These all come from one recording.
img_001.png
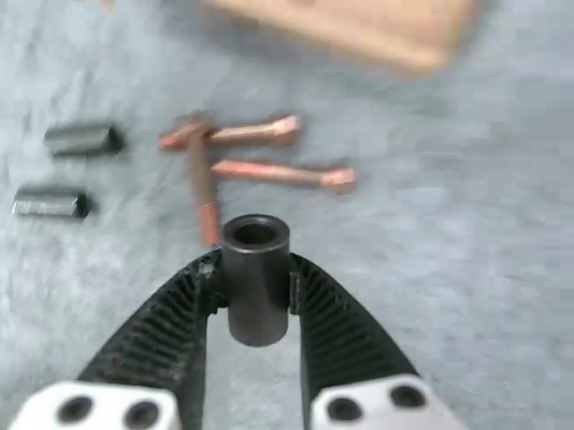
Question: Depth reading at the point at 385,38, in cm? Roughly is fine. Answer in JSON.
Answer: {"value_cm": 20}

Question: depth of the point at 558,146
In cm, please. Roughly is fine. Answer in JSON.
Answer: {"value_cm": 22}

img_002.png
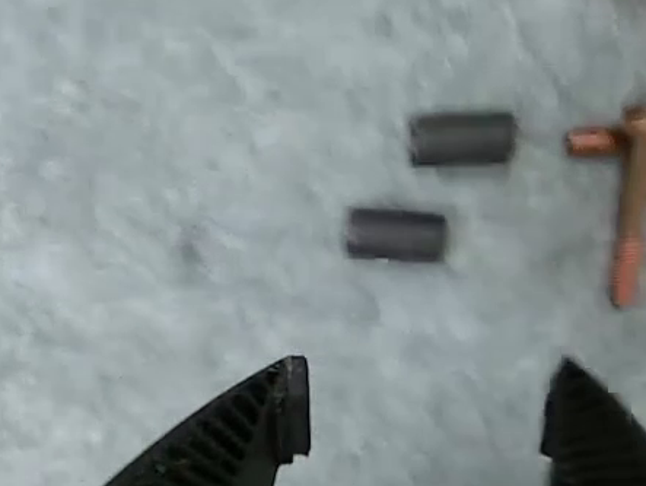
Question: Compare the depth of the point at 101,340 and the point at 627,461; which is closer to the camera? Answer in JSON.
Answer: {"value": "point at 627,461"}

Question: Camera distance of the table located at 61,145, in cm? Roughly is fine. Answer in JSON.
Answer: {"value_cm": 23}

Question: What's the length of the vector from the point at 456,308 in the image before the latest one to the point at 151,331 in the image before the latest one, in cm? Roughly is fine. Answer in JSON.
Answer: {"value_cm": 20}

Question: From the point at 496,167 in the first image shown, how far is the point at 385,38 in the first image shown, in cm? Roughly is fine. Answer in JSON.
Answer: {"value_cm": 9}

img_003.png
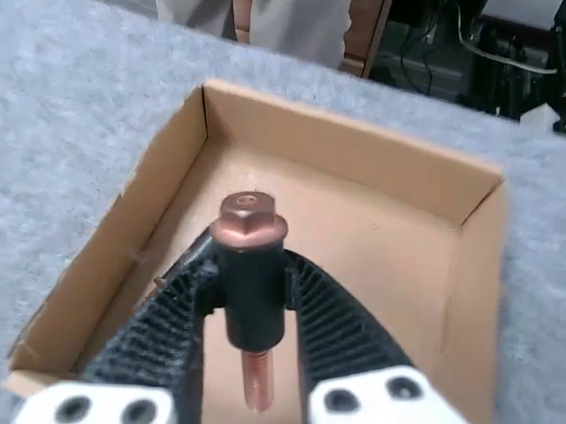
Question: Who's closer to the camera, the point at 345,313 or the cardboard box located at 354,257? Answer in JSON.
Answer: {"value": "point at 345,313"}

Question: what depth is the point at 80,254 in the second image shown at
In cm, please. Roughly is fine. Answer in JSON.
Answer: {"value_cm": 23}

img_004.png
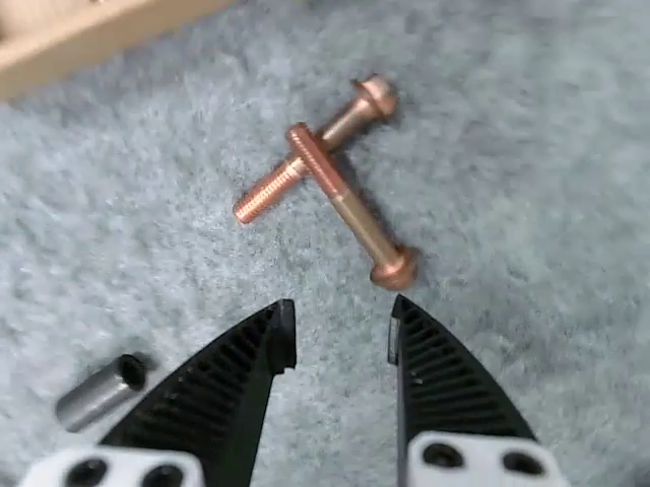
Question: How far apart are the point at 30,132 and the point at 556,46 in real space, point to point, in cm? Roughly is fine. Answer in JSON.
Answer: {"value_cm": 20}

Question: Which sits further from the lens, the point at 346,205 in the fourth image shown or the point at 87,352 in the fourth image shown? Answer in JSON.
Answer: {"value": "point at 87,352 in the fourth image shown"}

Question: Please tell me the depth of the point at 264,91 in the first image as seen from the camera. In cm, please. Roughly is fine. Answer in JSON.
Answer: {"value_cm": 22}

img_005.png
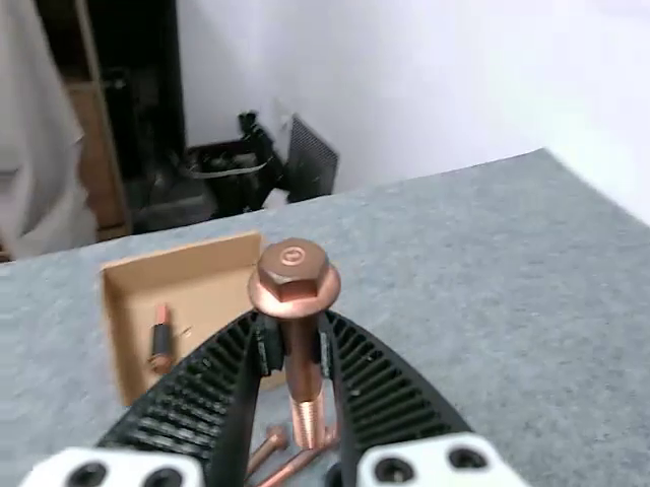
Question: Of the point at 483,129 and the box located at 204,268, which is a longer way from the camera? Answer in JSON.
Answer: {"value": "point at 483,129"}

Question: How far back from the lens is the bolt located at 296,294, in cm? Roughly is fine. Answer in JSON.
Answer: {"value_cm": 12}

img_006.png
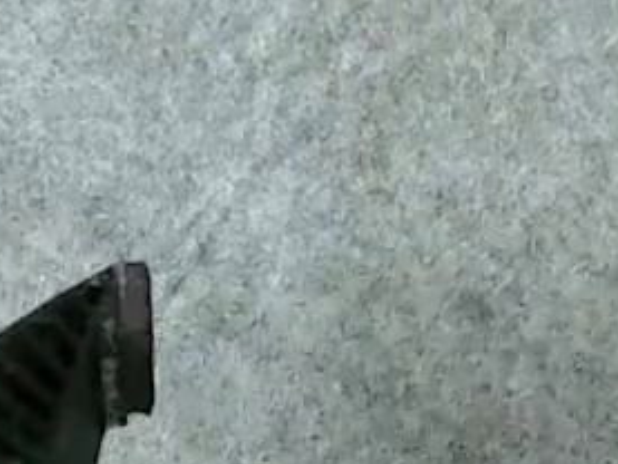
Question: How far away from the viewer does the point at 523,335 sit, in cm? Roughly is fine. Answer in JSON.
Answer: {"value_cm": 21}

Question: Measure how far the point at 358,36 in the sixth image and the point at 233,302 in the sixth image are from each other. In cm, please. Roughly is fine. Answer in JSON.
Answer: {"value_cm": 6}

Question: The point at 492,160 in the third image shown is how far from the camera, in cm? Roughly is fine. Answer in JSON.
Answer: {"value_cm": 23}

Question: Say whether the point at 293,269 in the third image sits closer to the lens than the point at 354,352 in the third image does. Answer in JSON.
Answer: {"value": false}

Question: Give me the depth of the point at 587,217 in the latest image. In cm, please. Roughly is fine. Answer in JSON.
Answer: {"value_cm": 22}

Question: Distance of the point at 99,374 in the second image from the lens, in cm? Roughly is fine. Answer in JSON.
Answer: {"value_cm": 24}

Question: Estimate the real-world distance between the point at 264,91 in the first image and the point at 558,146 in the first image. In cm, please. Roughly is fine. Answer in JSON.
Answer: {"value_cm": 16}

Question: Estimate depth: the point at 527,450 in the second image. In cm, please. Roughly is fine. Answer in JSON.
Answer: {"value_cm": 26}

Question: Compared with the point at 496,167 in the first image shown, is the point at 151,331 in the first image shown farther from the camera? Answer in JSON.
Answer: {"value": false}

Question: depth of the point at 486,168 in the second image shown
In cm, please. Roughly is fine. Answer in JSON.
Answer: {"value_cm": 24}

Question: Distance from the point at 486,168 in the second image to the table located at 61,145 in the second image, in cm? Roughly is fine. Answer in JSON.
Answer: {"value_cm": 15}

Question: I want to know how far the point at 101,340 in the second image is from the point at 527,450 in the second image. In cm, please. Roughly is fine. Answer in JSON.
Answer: {"value_cm": 17}

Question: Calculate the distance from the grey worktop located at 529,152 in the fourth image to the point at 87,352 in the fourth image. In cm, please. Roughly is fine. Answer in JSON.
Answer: {"value_cm": 20}

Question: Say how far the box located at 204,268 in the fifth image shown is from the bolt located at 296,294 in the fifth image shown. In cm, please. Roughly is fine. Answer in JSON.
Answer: {"value_cm": 39}

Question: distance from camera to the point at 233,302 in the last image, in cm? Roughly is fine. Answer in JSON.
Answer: {"value_cm": 20}

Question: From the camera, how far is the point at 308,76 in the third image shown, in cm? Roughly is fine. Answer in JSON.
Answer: {"value_cm": 27}

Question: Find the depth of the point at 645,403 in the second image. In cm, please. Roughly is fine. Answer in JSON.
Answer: {"value_cm": 26}

